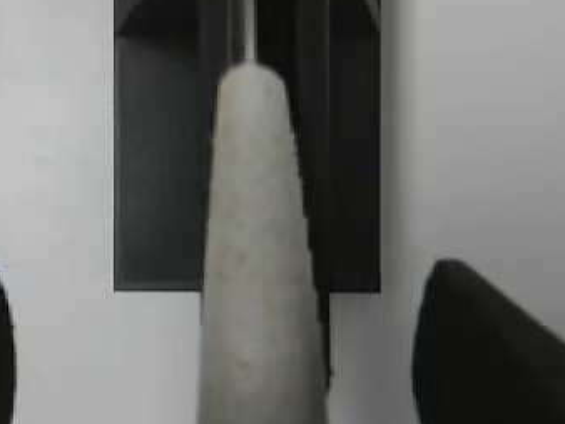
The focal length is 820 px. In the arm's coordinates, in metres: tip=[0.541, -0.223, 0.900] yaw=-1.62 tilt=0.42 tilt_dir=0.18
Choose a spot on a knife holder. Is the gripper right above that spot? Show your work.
Knife holder: at (164, 161)
Spot straight below the gripper: (217, 333)
Error right in the image ≈ -0.024 m
Error up in the image ≈ 0.023 m
Image right, in the arm's axes = (cos(yaw), sin(yaw)) = (cos(-1.62), sin(-1.62)) = (-0.049, -0.999)
Image up, in the arm's axes = (-sin(yaw), cos(yaw)) = (0.999, -0.049)
Move = error right × image right + error up × image up = -0.024 × (-0.049, -0.999) + 0.023 × (0.999, -0.049) = (0.024, 0.023) m
Target = tip + move = (0.541, -0.223) + (0.024, 0.023) = (0.565, -0.200) m
Length of the move = √(0.024² + 0.023²) = 0.033 m
Lined up (within 0.02 m)? 0.033 ≥ 0.02, so no
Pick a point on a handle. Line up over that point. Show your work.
Handle: at (264, 376)
Spot straight below the gripper: (217, 333)
Error right in the image ≈ 0.008 m
Error up in the image ≈ -0.002 m
Image right, in the arm's axes = (cos(yaw), sin(yaw)) = (cos(-1.62), sin(-1.62)) = (-0.049, -0.999)
Image up, in the arm's axes = (-sin(yaw), cos(yaw)) = (0.999, -0.049)
Move = error right × image right + error up × image up = 0.008 × (-0.049, -0.999) + (-0.002) × (0.999, -0.049) = (-0.002, -0.008) m
Target = tip + move = (0.541, -0.223) + (-0.002, -0.008) = (0.539, -0.231) m
Length of the move = √((-0.002)² + (-0.008)²) = 0.008 m
Lined up to begin with (within 0.02 m)? 0.008 < 0.02, so yes
